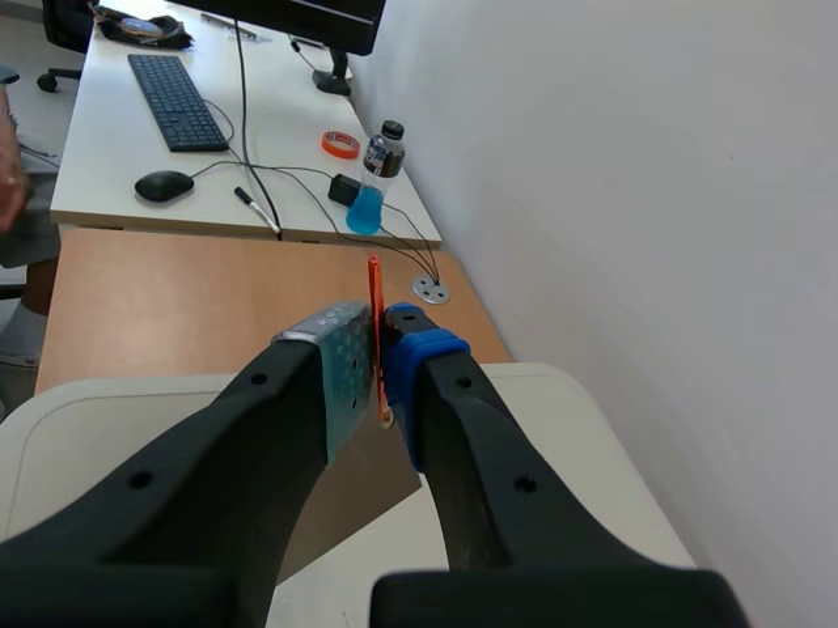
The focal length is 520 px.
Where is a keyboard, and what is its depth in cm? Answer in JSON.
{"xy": [187, 124], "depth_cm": 105.3}
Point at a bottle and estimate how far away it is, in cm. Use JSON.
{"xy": [385, 149], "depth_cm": 90.8}
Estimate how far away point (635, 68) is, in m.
0.690
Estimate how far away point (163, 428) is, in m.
0.389
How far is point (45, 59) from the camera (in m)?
2.297
